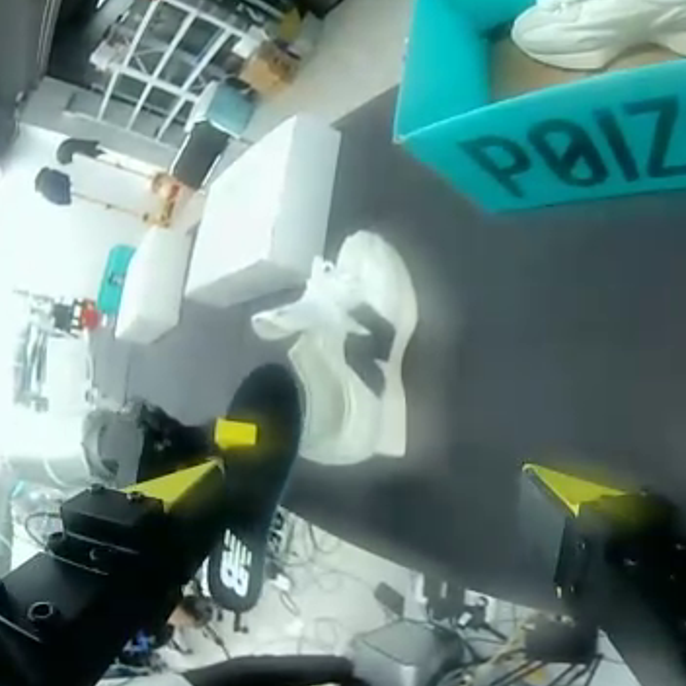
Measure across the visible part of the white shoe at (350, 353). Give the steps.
Real size: about 24.1 cm
Edge pixels: (316, 262), (388, 454)
Size in pixels = sqrt((388 - 316)^2 + (454 - 262)^2) = 205 px
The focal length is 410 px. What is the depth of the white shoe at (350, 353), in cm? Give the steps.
Depth = focal length * real size / size in pixels = 410 * 24.1 / 205 = 48.2 cm
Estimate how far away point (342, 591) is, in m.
1.449
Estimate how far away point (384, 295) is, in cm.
47.6
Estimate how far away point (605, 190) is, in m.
0.331
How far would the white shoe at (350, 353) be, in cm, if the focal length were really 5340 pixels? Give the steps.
Depth = focal length * real size / size in pixels = 5340 * 24.1 / 205 = 627.8 cm
